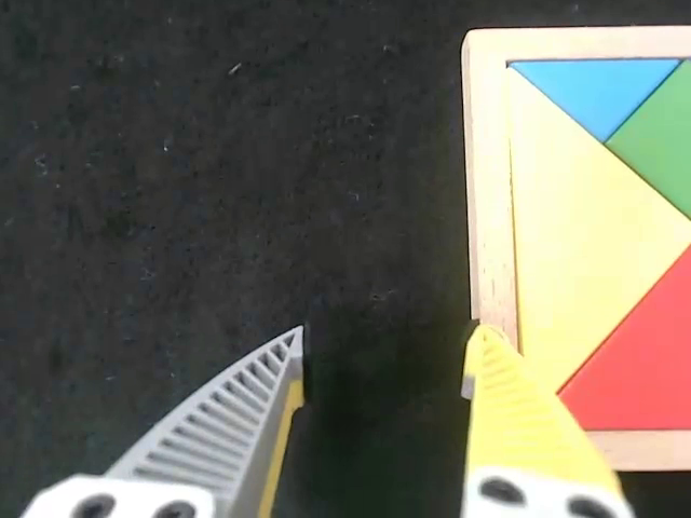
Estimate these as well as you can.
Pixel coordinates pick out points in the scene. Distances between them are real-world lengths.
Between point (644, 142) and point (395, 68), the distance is 7.3 centimeters.
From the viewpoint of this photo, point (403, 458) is 13.4 centimeters away.
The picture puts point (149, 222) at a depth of 14.5 centimeters.
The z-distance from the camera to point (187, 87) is 15.0 centimeters.
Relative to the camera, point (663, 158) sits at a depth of 13.8 centimeters.
